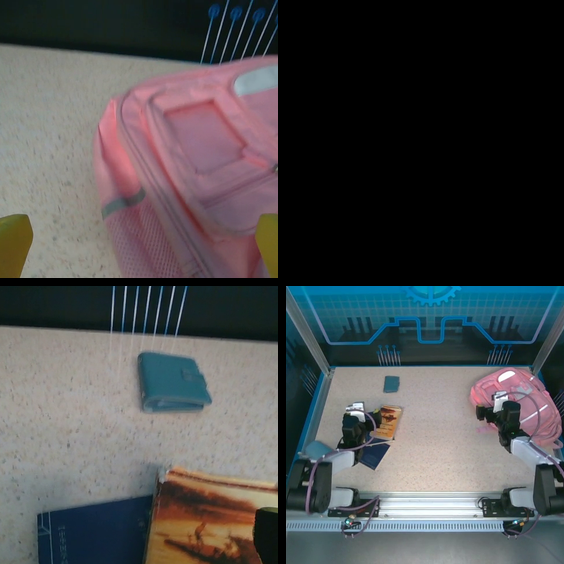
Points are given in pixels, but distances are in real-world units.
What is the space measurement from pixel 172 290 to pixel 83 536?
0.38 meters

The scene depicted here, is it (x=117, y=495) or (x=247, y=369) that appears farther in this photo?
(x=247, y=369)

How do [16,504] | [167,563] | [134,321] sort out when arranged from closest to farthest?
[167,563] → [16,504] → [134,321]

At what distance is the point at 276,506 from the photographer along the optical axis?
0.21 meters

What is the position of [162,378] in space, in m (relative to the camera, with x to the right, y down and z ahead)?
(0.028, -0.056, 0.338)

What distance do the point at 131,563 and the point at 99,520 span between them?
0.04 m

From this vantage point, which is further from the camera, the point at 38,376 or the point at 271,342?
the point at 271,342

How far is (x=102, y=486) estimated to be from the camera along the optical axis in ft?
0.81

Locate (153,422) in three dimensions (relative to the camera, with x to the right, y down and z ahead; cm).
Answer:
(1.5, -0.3, 31.2)

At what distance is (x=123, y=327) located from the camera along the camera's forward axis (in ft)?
1.54

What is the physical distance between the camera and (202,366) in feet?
1.33

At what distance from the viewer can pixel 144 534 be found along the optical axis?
208 millimetres

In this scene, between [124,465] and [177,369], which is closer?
[124,465]

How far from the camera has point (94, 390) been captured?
340 millimetres

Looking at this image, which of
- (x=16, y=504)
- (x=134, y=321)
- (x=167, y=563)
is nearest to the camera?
(x=167, y=563)

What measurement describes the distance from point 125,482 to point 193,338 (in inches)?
12.18

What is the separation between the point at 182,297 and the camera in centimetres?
44.2

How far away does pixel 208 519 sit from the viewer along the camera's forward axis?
202 mm

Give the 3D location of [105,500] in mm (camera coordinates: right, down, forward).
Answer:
(-28, 64, 236)

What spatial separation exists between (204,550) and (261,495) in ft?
0.22

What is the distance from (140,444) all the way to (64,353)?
19.6cm

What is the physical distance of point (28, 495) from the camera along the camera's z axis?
23.0 cm

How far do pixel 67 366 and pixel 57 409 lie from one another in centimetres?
8.8
